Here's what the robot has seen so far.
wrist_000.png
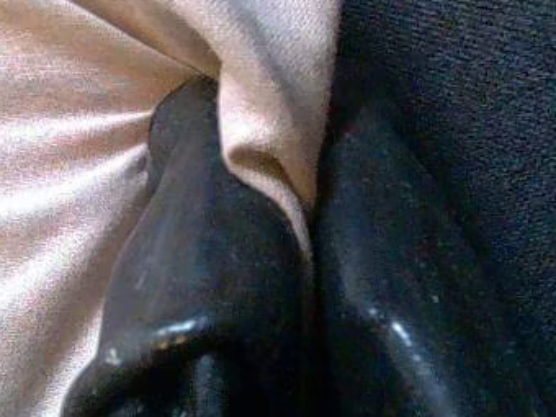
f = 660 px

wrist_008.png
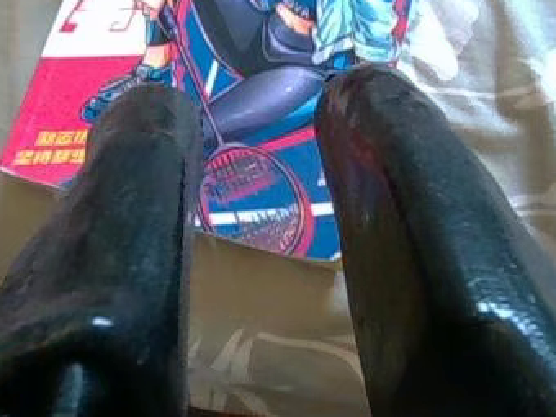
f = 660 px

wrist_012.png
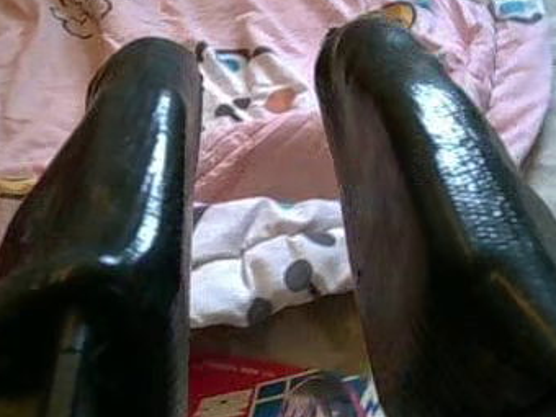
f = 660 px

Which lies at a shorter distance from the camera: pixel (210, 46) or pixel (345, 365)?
pixel (345, 365)
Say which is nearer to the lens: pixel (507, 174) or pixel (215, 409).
pixel (507, 174)
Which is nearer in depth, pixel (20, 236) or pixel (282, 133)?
pixel (20, 236)
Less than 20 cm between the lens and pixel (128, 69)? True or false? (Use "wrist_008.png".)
false
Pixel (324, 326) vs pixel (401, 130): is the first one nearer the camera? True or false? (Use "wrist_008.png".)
false
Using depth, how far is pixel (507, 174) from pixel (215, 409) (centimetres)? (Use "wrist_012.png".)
36.4
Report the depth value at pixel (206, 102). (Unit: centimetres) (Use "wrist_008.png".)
26.8
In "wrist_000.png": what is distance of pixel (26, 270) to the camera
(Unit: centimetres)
8.5
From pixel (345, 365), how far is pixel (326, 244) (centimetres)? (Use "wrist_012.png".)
7.8
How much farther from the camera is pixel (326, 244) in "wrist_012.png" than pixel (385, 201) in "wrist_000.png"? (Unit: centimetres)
35.6
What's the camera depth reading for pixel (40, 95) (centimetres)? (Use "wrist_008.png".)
26.5
